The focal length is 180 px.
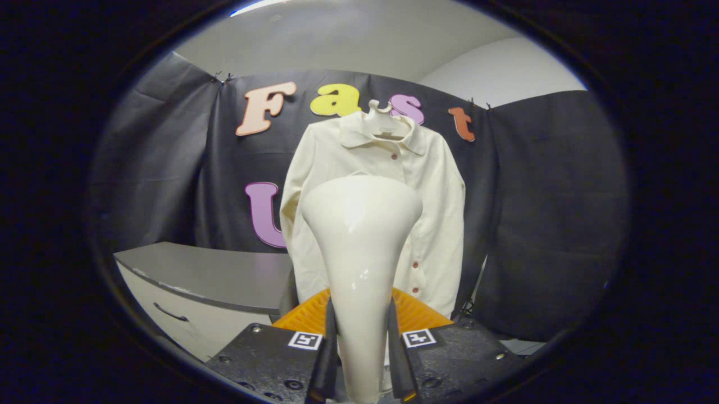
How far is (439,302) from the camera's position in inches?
15.08

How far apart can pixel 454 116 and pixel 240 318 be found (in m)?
1.258

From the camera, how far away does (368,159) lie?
15.07 inches

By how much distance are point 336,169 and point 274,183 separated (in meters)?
0.397

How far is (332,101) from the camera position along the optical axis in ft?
2.238

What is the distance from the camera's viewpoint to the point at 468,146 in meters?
0.866

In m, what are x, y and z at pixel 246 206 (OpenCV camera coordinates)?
(-0.456, -0.014, 0.623)

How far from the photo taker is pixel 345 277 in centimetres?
10.8

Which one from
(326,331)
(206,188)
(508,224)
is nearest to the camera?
(326,331)

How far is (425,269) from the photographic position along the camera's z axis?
0.393 m

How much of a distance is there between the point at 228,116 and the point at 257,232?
615mm

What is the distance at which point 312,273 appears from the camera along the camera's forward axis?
0.330 metres

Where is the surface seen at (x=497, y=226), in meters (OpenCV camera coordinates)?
(0.794, 0.119, 0.873)

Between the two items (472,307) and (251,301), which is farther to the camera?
(472,307)

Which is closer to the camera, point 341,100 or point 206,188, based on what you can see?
point 206,188

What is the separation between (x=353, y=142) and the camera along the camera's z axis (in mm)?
377

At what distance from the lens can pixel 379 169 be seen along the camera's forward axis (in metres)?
0.384

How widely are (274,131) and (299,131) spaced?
0.109m

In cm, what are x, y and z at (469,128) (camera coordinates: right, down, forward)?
(65.0, -56.7, 87.7)

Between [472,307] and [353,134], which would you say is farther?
[472,307]

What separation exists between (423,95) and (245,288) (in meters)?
1.186

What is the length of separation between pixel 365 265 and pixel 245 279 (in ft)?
0.865

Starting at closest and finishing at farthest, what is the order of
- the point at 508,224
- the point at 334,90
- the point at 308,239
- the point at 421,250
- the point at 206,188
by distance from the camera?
the point at 308,239 < the point at 421,250 < the point at 206,188 < the point at 334,90 < the point at 508,224
